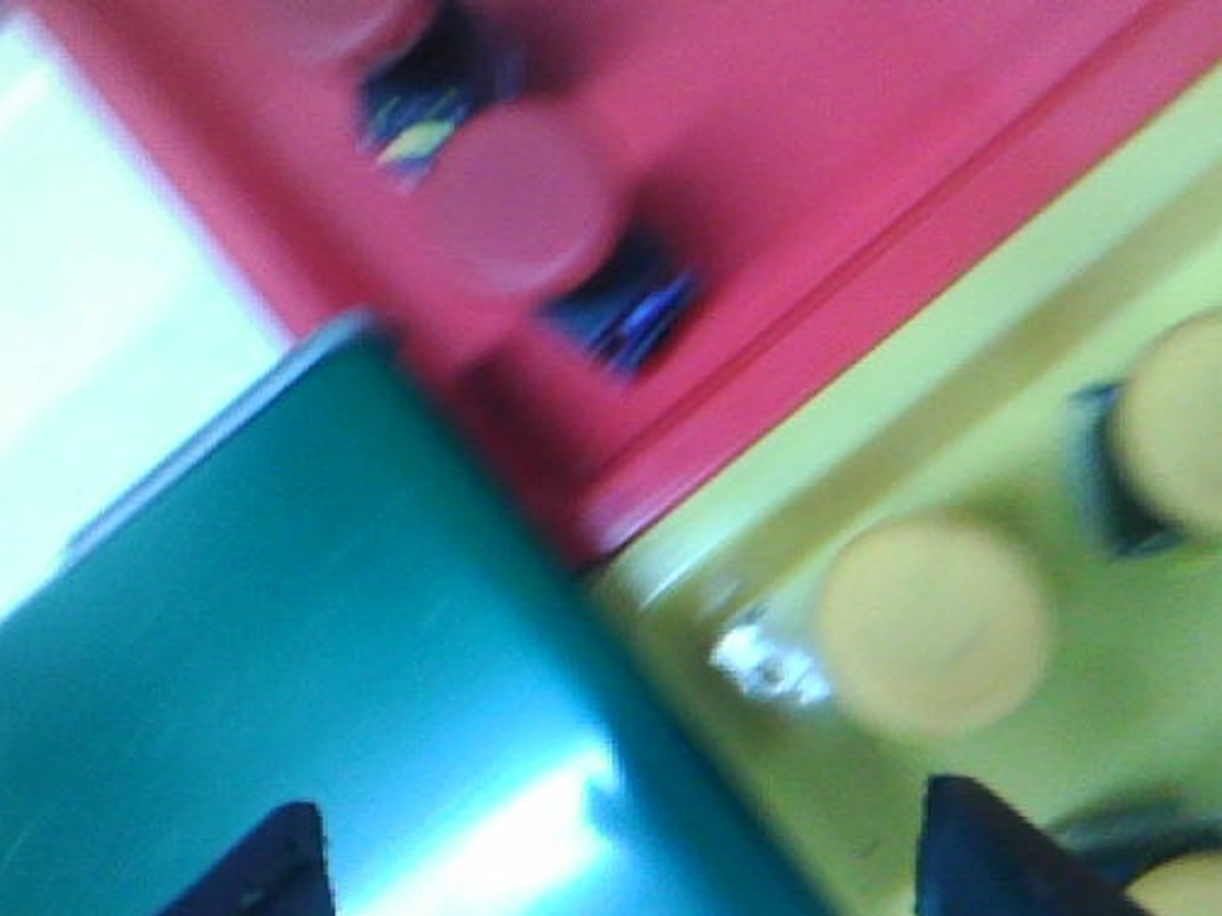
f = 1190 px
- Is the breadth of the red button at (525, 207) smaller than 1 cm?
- No
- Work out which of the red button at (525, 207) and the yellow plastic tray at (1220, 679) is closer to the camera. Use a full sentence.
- Weighing the red button at (525, 207) against the yellow plastic tray at (1220, 679) for camera distance, the nearer is the red button.
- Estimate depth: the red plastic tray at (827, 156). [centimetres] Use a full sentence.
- The photo places the red plastic tray at (827, 156) at a depth of 28.2 cm.
